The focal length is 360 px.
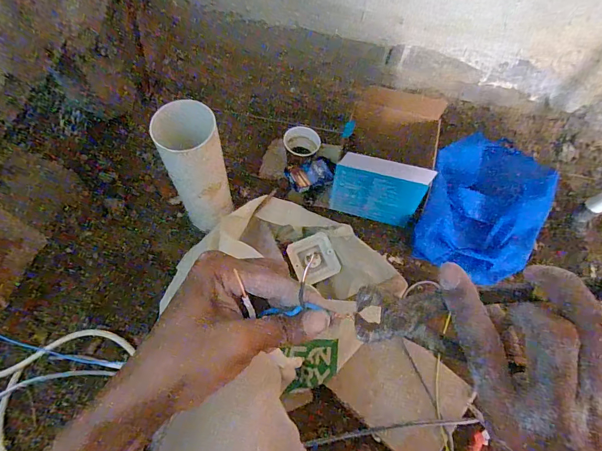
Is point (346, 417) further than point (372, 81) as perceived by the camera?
No

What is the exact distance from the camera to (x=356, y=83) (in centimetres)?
86.2

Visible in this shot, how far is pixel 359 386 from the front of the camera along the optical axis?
645 mm

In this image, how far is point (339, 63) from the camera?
0.834 m

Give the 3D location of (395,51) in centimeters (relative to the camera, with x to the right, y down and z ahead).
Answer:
(21.3, -39.2, 80.7)

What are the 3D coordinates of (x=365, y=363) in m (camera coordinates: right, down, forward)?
(0.118, 0.252, 0.656)

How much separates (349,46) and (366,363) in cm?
67.3

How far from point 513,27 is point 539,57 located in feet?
0.304

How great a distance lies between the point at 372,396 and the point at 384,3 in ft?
2.526

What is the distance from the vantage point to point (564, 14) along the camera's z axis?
0.672m

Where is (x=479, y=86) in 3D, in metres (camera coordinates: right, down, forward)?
(0.413, -0.320, 0.830)

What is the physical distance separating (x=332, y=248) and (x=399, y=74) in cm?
45.6

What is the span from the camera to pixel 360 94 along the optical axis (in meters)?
0.876

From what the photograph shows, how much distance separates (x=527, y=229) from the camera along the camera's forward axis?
74.5 centimetres

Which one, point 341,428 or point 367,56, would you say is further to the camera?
point 367,56

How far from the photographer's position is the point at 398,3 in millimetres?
737

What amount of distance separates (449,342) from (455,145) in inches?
26.36

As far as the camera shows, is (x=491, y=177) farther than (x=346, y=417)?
Yes

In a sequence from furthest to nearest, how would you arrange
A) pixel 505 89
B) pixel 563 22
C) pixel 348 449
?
1. pixel 505 89
2. pixel 563 22
3. pixel 348 449

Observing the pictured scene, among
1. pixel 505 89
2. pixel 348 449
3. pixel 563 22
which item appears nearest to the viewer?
pixel 348 449

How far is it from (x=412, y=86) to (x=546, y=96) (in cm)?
29.4

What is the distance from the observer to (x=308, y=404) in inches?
24.60

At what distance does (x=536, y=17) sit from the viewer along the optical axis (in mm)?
691
